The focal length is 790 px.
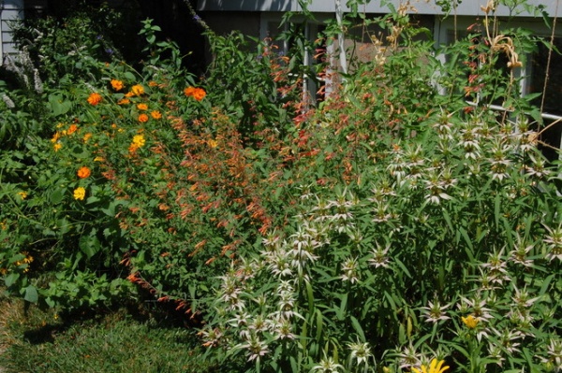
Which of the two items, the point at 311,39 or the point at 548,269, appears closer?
the point at 548,269

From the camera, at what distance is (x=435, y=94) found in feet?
14.9

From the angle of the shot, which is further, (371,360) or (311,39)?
(311,39)

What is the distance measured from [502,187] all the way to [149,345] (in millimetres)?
2488

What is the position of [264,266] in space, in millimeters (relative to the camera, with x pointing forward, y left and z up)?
(3326, 69, -340)

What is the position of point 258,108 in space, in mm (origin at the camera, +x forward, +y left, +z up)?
(5285, 154, 522)

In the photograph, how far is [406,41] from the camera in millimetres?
4848

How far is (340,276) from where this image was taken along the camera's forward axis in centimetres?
309

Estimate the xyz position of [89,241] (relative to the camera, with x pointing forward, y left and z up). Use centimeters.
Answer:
(502, 122, -35)

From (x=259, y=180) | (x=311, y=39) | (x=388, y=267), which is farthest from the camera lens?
(x=311, y=39)

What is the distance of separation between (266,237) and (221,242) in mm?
343

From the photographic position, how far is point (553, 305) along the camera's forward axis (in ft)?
10.2

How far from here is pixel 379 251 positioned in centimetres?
300

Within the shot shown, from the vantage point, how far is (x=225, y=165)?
14.4ft

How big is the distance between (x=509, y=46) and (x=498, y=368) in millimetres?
1865

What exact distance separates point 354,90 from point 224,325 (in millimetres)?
1905

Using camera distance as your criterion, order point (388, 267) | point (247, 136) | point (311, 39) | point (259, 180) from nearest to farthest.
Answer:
point (388, 267), point (259, 180), point (247, 136), point (311, 39)

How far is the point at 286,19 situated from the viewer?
222 inches

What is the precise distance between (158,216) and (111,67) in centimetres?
188

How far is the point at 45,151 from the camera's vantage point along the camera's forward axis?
18.7ft

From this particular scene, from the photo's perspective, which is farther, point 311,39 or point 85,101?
point 311,39

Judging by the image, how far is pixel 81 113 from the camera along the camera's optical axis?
5828mm

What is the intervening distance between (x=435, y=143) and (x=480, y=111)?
14.1 inches
